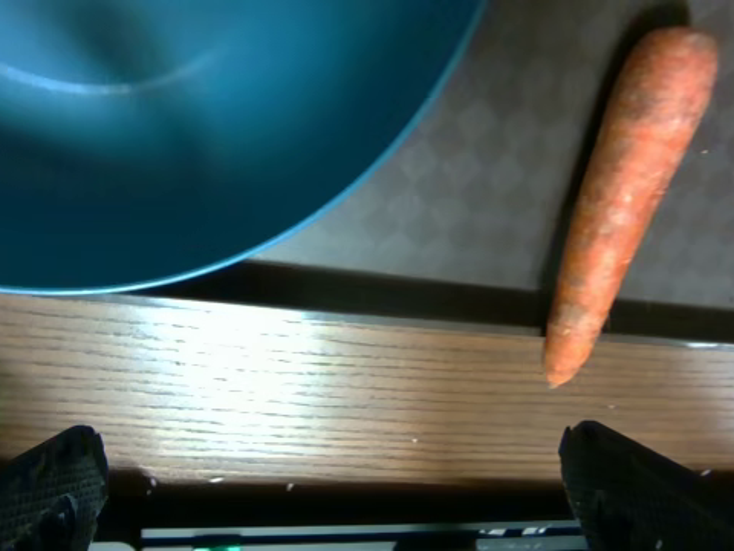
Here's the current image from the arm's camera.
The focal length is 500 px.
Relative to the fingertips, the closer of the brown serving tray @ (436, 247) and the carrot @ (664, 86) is the brown serving tray.
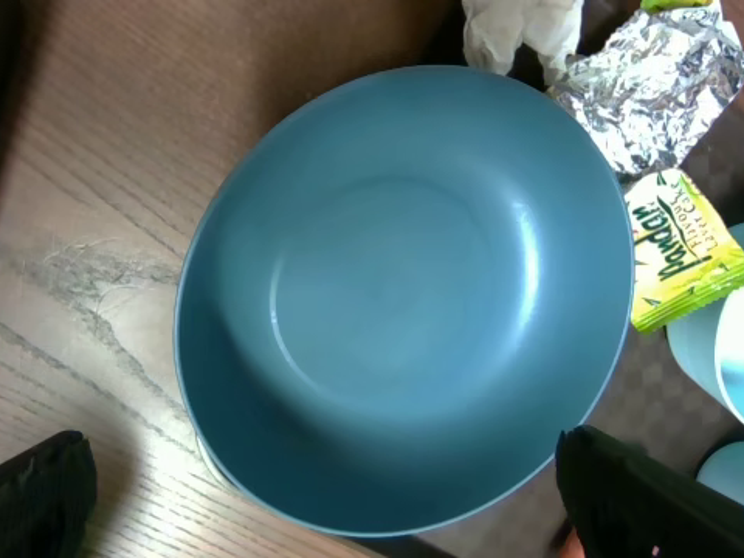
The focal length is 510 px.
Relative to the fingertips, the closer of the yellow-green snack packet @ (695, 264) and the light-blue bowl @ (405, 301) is the light-blue bowl.
